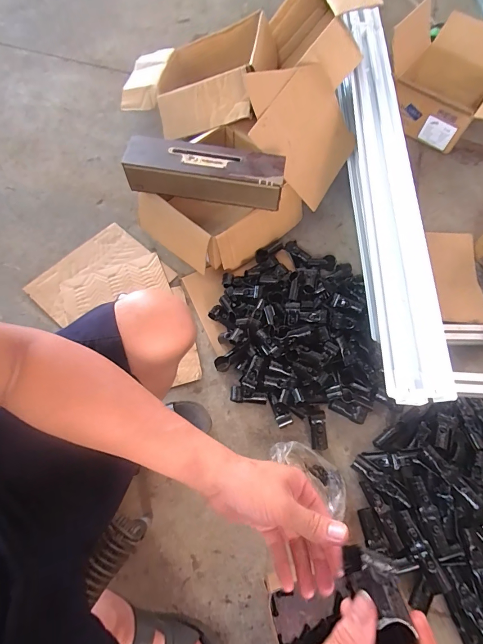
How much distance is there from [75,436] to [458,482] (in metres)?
0.676

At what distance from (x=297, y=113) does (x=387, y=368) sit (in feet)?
2.432

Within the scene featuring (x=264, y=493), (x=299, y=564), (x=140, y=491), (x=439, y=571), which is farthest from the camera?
(x=140, y=491)

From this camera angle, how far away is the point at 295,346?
0.772 m

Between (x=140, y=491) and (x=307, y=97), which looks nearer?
(x=140, y=491)

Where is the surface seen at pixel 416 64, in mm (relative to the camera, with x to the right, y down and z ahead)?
(658, -968, 1228)

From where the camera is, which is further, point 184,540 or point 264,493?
point 184,540

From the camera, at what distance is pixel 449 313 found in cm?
88.8

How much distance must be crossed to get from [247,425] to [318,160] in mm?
747

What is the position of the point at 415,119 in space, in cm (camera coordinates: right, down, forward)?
(61.3, -71.3, 115.3)

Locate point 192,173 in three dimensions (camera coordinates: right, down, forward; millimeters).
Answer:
(-114, -354, 799)

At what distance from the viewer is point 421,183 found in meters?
1.079

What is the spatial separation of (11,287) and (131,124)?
704mm

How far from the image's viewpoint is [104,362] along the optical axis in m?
0.382

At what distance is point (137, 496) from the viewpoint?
0.706 metres

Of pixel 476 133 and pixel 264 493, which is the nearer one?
pixel 264 493

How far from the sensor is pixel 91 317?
435 millimetres

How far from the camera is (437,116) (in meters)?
1.099

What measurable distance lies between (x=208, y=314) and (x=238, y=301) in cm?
8.7

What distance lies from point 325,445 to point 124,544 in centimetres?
41.8

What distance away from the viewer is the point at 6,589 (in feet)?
1.207

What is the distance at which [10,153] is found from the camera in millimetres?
1227

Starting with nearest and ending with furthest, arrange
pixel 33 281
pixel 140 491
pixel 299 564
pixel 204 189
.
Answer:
pixel 299 564 → pixel 140 491 → pixel 204 189 → pixel 33 281
